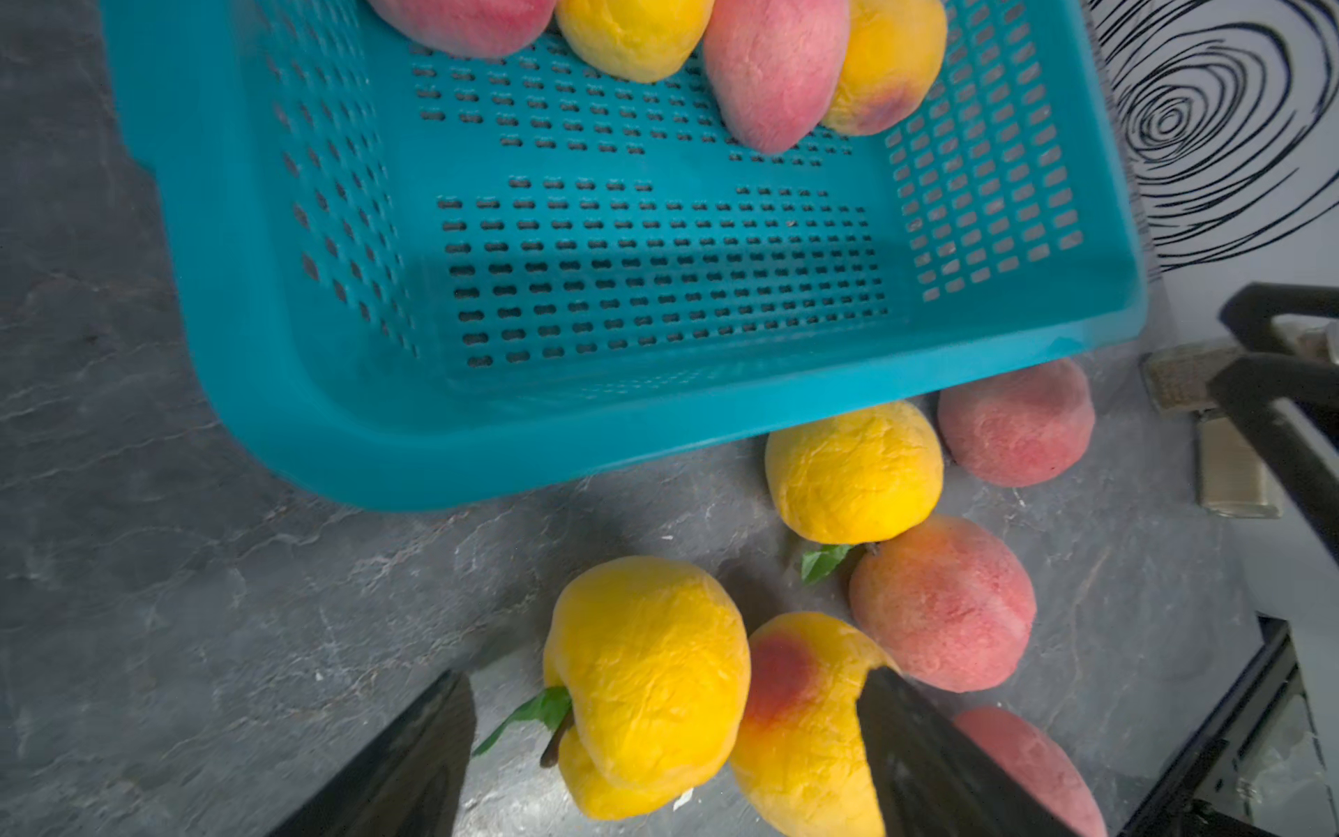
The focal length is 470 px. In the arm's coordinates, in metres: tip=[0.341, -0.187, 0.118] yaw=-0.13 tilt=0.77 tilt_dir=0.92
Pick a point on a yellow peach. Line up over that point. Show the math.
Yellow peach: at (646, 674)
Spot straight below the gripper: (590, 630)
Offset right in the picture ≈ 0.012 m
Offset up in the picture ≈ -0.009 m
Picture right, in the arm's axes = (cos(yaw), sin(yaw)) = (cos(-0.13), sin(-0.13)) = (0.992, -0.130)
Picture up, in the arm's axes = (-sin(yaw), cos(yaw)) = (0.130, 0.992)
Move = offset right × picture right + offset up × picture up = 0.012 × (0.992, -0.130) + (-0.009) × (0.130, 0.992) = (0.011, -0.010) m
New position = tip + move = (0.341, -0.187) + (0.011, -0.010) = (0.352, -0.197) m
Distance to move = √(0.011² + (-0.010)²) = 0.015 m
Already lined up (within 0.02 m)? 0.015 < 0.02, so yes
